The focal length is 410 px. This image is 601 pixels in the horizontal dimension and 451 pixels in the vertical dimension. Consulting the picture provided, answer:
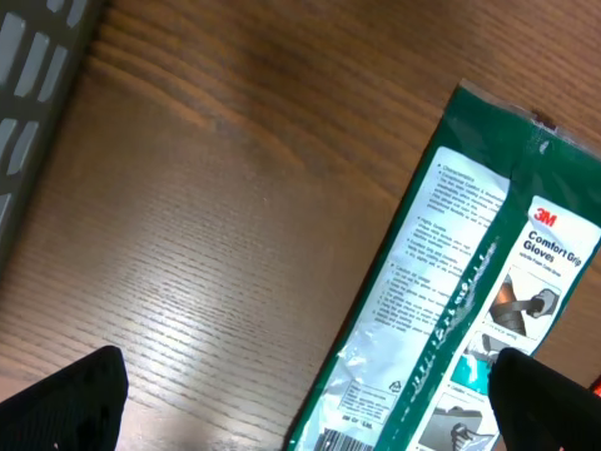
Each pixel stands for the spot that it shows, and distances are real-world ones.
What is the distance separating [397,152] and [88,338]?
0.734 feet

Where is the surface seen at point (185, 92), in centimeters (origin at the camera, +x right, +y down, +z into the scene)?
(-6.7, -7.8, 23.7)

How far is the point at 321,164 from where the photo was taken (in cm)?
25.0

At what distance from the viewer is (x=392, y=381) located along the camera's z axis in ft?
0.857

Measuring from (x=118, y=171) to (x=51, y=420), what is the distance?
0.192 meters

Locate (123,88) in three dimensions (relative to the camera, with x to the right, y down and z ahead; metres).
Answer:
(-0.102, -0.079, 0.233)

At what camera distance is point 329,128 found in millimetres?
248

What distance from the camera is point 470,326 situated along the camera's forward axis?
0.258 metres

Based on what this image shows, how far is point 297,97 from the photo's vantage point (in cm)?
24.4

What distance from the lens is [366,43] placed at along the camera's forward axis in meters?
0.244

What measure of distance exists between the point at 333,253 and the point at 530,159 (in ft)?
0.452

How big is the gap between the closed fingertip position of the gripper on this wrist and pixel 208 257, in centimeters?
16.6

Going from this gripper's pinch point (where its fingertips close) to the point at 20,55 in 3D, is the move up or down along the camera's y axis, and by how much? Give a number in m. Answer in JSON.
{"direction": "up", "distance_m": 0.099}

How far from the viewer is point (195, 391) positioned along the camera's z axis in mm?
261

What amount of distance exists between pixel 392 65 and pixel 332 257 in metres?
0.124

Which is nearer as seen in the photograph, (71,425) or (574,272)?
(71,425)

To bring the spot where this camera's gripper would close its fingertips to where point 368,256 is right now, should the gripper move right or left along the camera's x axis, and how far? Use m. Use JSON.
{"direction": "right", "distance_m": 0.044}

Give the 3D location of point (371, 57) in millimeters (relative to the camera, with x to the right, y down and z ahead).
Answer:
(43, -102, 245)

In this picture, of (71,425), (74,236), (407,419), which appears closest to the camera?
(71,425)

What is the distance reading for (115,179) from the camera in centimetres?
23.9

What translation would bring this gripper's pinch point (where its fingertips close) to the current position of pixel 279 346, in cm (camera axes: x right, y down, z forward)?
(-1.3, 4.4, 16.8)

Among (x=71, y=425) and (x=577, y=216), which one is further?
(x=577, y=216)

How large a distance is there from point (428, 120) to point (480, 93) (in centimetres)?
3.8

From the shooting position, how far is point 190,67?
235 millimetres

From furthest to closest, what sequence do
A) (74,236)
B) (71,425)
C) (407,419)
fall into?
(407,419) → (74,236) → (71,425)

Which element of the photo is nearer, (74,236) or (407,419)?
(74,236)
